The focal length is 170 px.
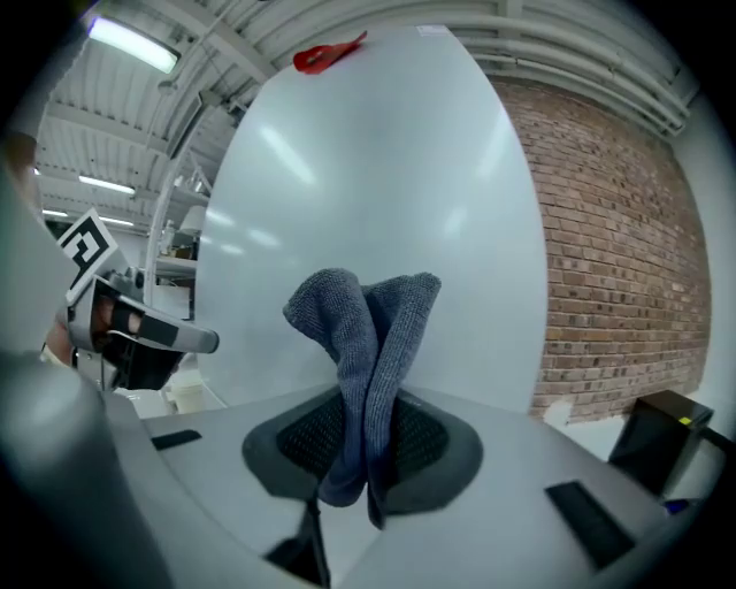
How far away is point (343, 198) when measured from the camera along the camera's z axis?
15.0cm

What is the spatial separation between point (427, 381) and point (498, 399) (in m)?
0.059

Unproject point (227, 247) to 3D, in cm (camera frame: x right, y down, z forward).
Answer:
(-21.6, -7.7, 21.9)

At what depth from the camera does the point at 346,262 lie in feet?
0.485

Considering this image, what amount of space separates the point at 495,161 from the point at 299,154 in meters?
0.215

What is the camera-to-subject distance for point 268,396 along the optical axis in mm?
177

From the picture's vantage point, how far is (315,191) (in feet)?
0.529

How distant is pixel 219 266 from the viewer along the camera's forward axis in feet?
0.744

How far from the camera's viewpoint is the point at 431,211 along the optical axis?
0.125 metres

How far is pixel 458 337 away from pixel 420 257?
0.217ft

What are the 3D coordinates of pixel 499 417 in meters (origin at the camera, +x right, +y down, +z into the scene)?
(0.116, 0.104, 0.114)

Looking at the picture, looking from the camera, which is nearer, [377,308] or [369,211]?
[377,308]

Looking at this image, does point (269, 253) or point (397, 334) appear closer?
point (397, 334)

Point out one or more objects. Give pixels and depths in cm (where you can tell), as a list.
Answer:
- grey-blue cloth (368,335): 8.8 cm
- brick wall (611,254)

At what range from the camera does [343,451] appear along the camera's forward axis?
3.12 inches

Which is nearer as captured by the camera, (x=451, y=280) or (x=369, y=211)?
(x=451, y=280)

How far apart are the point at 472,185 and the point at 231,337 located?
1.069 ft

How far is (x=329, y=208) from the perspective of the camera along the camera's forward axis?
0.507 feet
